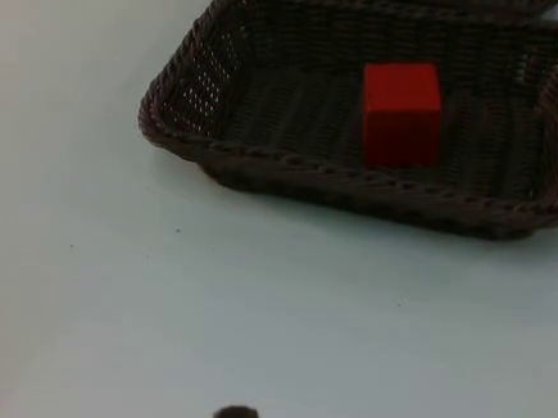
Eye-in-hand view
I want to know how far the spot at pixel (416, 142) is from the camera. Give it in inches.
Answer: about 21 inches
How far does the camera sit from the spot at pixel (462, 286), in inches?
Answer: about 19 inches
How far into the scene is the spot at pixel (421, 191), counting from the camera, in inches?
Answer: about 18 inches
How far is the spot at pixel (421, 191) located from the spot at pixel (512, 9), in inches?
Answer: about 8 inches
The spot at pixel (21, 241) closer than 10 inches to the lens? True or false?
Answer: false
How far is the spot at pixel (208, 348) from me, looking through this camera, in inches?
Answer: about 18 inches
So how far is the spot at pixel (462, 286) from the spot at pixel (21, 241), in inches?
Answer: about 12 inches
quick q: the spot at pixel (341, 398) under 30 inches from the cam? True or false?
Answer: true
